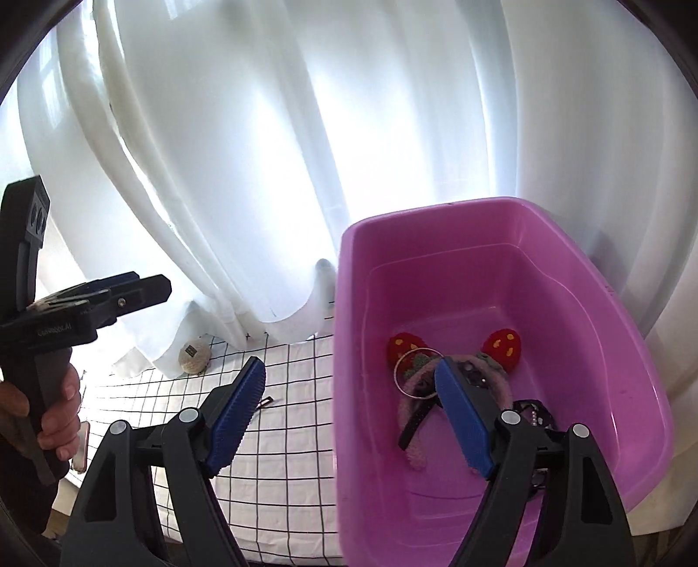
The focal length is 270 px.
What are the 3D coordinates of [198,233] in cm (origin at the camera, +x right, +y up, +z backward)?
(-21.4, 8.9, -33.1)

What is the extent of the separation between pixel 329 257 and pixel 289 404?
246mm

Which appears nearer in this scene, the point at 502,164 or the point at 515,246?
the point at 502,164

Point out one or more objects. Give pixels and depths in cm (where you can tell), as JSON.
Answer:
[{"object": "strawberry headband", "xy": [501, 345], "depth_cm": 30.8}, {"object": "metal ring", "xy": [412, 366]}]

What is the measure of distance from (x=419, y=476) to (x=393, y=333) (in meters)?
0.218

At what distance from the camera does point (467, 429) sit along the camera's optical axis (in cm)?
7.7

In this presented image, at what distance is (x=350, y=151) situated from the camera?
29.7cm

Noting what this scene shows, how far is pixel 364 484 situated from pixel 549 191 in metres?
0.347

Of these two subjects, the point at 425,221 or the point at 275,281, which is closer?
the point at 425,221

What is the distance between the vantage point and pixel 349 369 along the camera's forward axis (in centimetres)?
19.0

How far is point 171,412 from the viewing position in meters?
0.412

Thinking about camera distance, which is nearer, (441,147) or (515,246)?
(441,147)

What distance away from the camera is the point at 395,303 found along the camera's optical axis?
38.9 centimetres

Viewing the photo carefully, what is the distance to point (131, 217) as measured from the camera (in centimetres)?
34.0

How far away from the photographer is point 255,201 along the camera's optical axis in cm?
30.1

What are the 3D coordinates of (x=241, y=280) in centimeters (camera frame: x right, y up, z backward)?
(-14.8, 2.3, -34.7)

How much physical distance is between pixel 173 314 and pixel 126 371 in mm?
266

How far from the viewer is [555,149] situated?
0.642 ft
